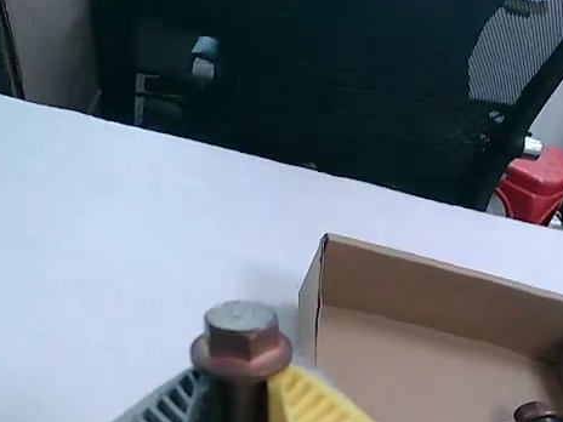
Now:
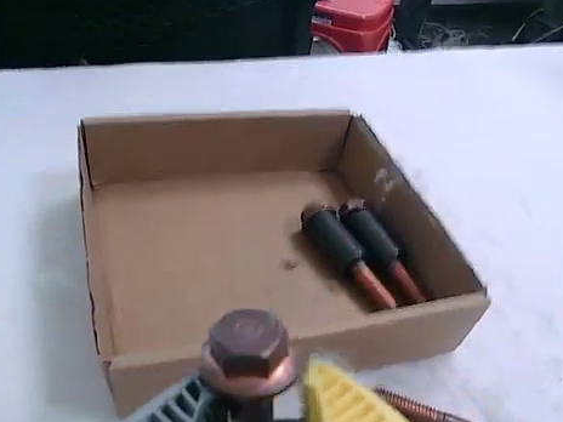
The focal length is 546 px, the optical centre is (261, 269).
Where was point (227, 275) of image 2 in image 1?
out of view
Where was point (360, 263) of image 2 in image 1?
out of view
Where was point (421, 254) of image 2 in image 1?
out of view
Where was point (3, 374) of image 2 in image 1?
out of view
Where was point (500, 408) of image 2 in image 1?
out of view
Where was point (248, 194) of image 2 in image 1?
[450, 361]
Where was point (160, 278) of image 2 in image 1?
out of view
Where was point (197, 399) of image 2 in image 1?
on the gripper
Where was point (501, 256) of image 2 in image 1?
out of view
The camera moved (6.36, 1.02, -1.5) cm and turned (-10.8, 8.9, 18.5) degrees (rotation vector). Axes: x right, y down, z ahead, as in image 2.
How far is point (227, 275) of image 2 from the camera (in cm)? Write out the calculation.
Match in image 1: out of view, so can't triangulate
Depth by eye ≈ 27.6 cm
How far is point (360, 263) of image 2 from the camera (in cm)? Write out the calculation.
Match in image 1: out of view, so can't triangulate
Depth by eye ≈ 27.3 cm
